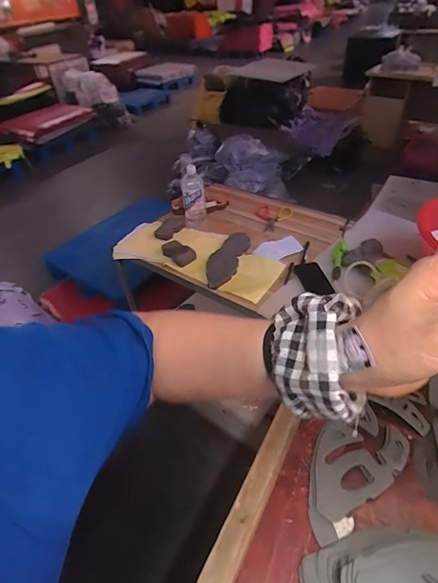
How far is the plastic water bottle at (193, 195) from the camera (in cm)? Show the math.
Edges: (189, 164), (197, 226)
Physical span: about 23.2 cm
Apparent span = sqrt((197 - 189)^2 + (226 - 164)^2) = 63 px
Focal length: about 360 px
Depth = focal length * physical span / apparent span = 360 * 23.2 / 63 = 132.6 cm
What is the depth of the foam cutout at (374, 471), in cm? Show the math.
Edges: (327, 421), (327, 545)
Physical span: about 16.4 cm
Apparent span = 545 - 421 = 124 px
Depth = focal length * physical span / apparent span = 360 * 16.4 / 124 = 47.6 cm
